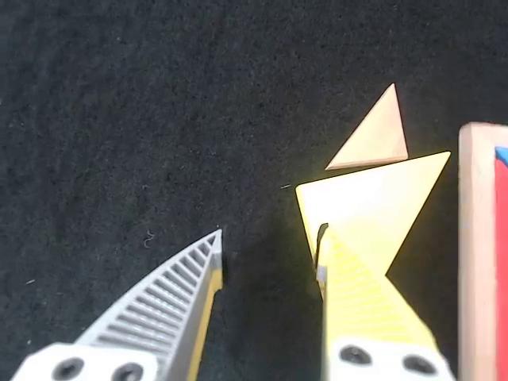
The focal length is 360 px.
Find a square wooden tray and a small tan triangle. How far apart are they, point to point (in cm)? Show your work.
Square wooden tray: at (476, 239), depth ≈ 15.2 cm
Small tan triangle: at (377, 135), depth ≈ 16.0 cm
Offset in the image plane ≈ 5.9 cm
Depth offset = 16.0 - 15.2 = 0.8 cm
Total distance = sqrt(offset in the image plane^2 + depth offset^2) = sqrt(5.9^2 + 0.8^2) = 6.0 cm
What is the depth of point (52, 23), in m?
0.163
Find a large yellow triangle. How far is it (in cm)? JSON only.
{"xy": [373, 202], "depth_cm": 14.9}
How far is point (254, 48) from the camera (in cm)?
16.4
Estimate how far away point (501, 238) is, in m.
0.152
